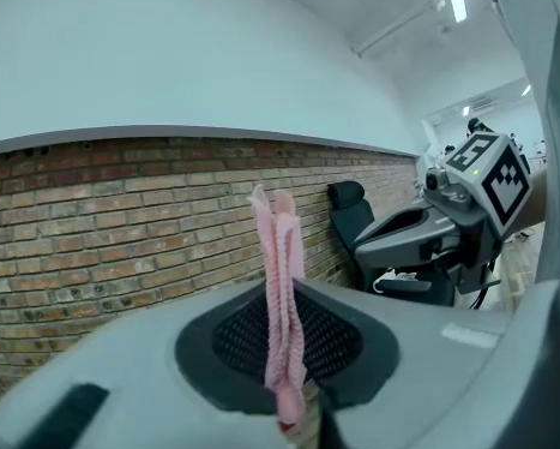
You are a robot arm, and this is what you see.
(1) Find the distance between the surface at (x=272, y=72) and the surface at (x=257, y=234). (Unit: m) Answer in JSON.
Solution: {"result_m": 0.884}
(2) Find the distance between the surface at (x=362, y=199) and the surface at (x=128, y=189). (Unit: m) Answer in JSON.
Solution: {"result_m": 1.372}
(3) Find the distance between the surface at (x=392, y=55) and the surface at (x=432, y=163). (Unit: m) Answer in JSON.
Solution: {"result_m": 2.137}
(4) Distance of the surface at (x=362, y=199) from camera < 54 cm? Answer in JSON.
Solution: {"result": false}
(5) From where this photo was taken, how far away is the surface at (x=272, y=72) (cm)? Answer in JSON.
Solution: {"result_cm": 78.0}
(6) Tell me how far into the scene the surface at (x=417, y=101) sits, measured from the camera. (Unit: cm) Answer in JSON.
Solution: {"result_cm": 239.2}
